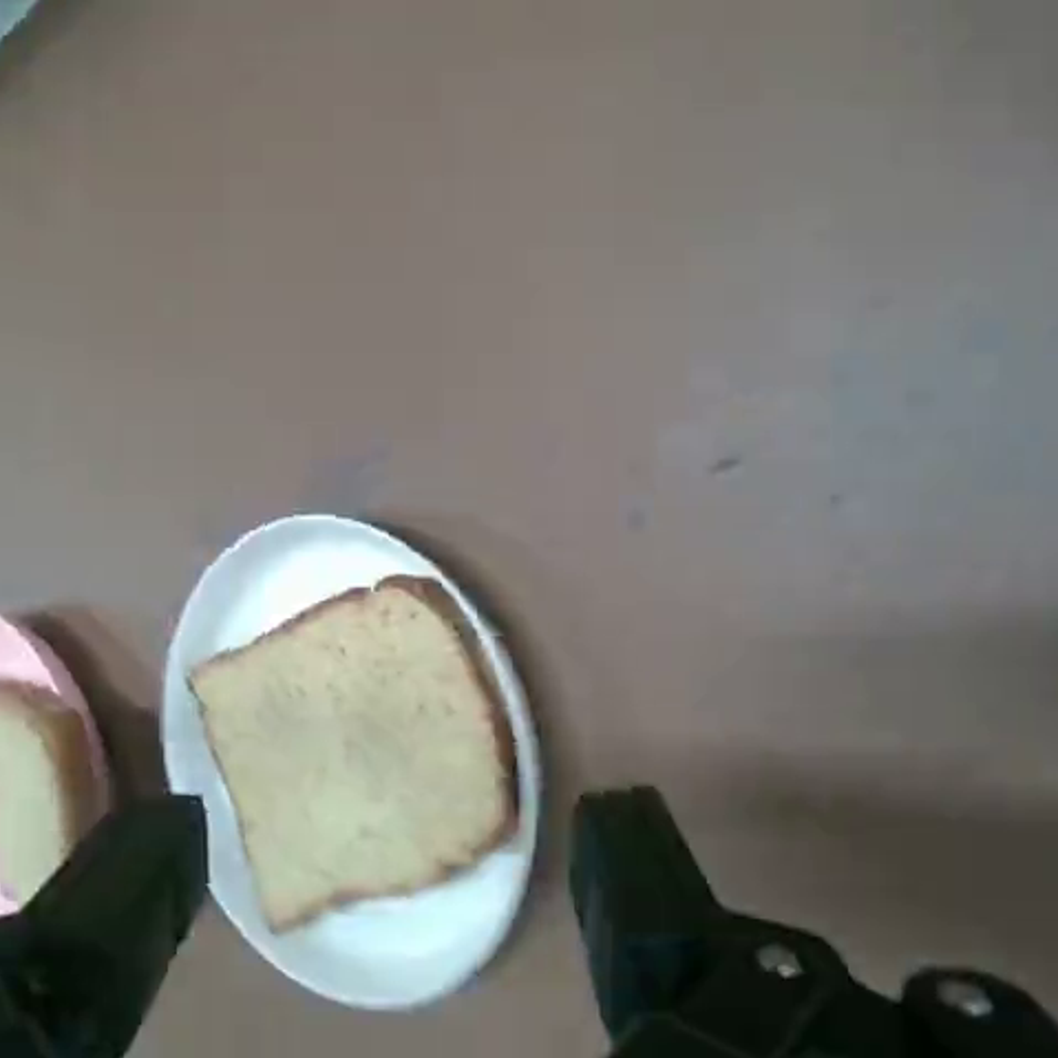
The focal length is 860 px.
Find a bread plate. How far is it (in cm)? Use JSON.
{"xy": [385, 950], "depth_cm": 32.0}
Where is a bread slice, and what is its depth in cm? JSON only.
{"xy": [356, 723], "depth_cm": 30.6}
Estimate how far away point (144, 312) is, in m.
0.408
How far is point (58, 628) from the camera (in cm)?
46.1
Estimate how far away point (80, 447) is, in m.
0.443
